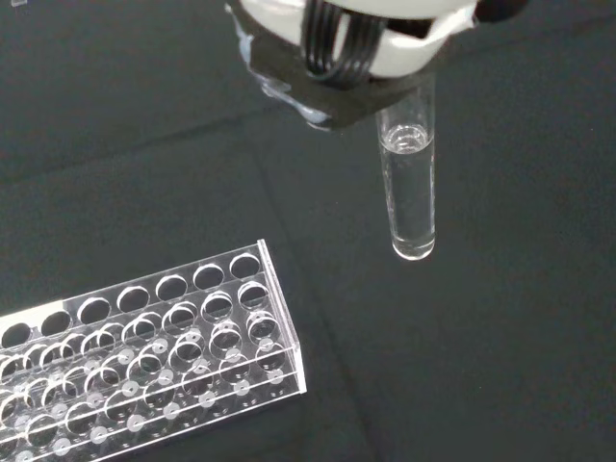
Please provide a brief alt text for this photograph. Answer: A robotic gripper holds a test tube of clear liquid near a transparent rack on a dark surface.
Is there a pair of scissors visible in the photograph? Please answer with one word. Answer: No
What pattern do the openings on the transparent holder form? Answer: The circular openings are arranged in regular, parallel rows.
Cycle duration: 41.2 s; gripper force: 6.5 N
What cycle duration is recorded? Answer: 41.2 s
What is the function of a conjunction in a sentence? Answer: A conjunction connects words, phrases, or clauses.
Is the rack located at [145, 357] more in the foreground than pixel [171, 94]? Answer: yes
